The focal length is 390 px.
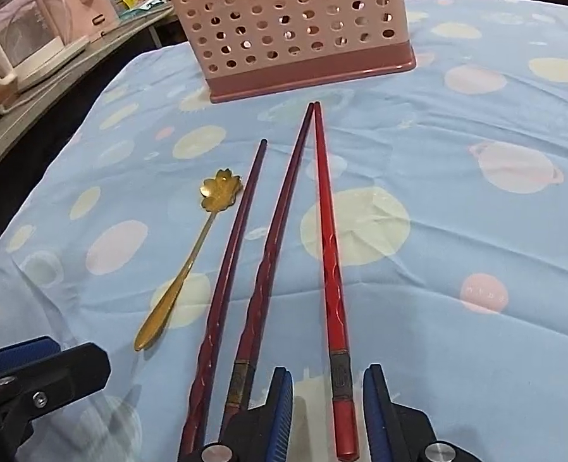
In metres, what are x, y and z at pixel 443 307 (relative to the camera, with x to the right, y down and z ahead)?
(0.061, 0.029, 0.141)

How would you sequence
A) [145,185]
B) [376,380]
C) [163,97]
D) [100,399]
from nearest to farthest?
1. [376,380]
2. [100,399]
3. [145,185]
4. [163,97]

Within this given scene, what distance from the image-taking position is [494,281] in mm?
141

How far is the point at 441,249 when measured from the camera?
0.16 meters

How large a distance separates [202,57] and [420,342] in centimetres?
29.8

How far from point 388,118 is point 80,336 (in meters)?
0.23

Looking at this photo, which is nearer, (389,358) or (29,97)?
(389,358)

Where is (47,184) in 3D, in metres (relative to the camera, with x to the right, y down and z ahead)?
(-0.258, -0.058, 0.370)

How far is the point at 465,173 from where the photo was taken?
0.617 feet

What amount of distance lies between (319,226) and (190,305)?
0.242ft

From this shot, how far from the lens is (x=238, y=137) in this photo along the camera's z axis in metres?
0.28

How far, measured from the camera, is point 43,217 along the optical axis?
0.31 m

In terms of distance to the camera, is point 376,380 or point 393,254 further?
point 393,254

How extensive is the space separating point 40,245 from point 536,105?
0.39 metres

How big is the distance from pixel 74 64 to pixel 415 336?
68.2 cm

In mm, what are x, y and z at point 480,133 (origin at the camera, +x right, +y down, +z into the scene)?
(114, -61, 207)

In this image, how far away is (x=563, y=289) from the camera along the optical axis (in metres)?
0.13

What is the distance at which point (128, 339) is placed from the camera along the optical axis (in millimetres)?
180

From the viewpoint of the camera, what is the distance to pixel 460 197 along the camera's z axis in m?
0.18

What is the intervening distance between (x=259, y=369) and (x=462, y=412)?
7.9 centimetres

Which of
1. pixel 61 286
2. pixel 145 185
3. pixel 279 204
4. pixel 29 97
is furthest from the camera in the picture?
pixel 29 97

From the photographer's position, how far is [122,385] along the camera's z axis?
0.16 meters

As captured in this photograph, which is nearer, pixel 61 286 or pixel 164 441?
pixel 164 441
